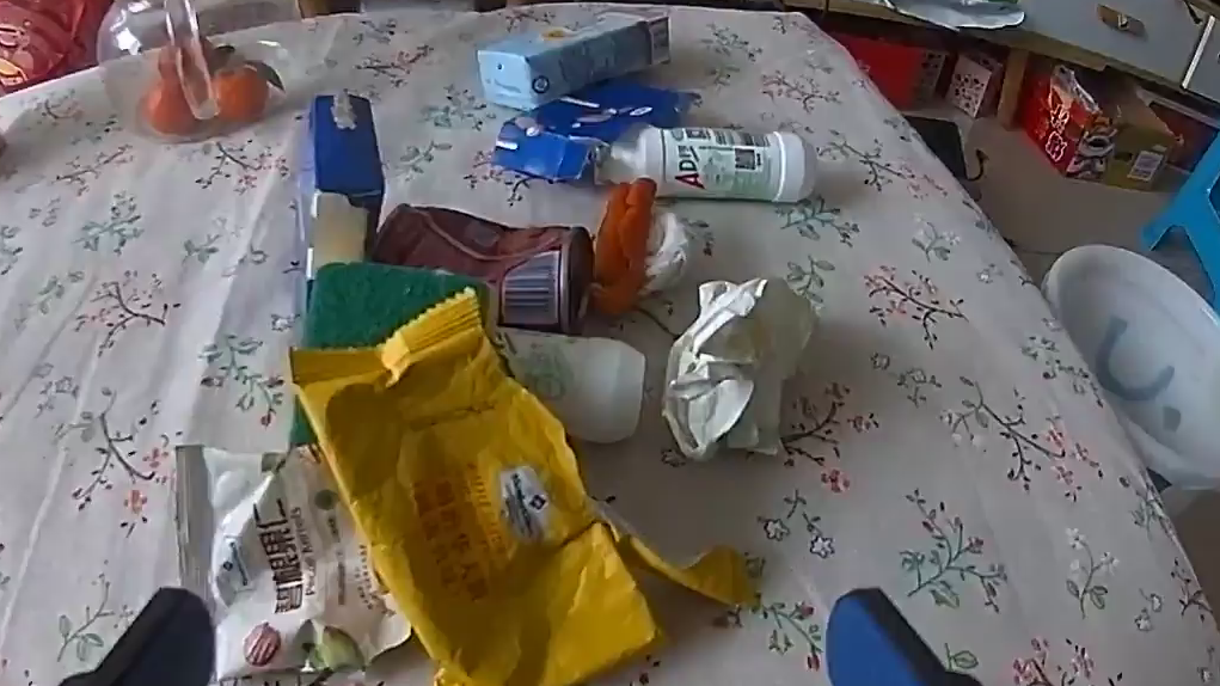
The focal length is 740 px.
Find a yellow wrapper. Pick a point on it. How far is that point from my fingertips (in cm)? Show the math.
Where the fingertips would meet: at (515, 582), depth ~ 13.1 cm
Yellow wrapper: at (460, 483), depth ~ 20.6 cm
Ahead = object depth - fingertip depth = 20.6 - 13.1 = 7.5 cm
Right of the fingertips ~ -1.6 cm
Down from the fingertips ~ -0.9 cm
Total distance = sqrt(ahead**2 + right**2 + down**2) = sqrt(7.5**2 + (-1.6)**2 + (-0.9)**2) = 7.7 cm
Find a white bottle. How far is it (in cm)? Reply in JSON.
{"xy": [693, 165], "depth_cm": 34.3}
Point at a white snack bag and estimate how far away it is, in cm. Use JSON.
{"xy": [275, 553], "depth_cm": 21.9}
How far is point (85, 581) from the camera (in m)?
0.230
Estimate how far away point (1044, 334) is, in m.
0.309
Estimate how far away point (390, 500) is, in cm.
19.4
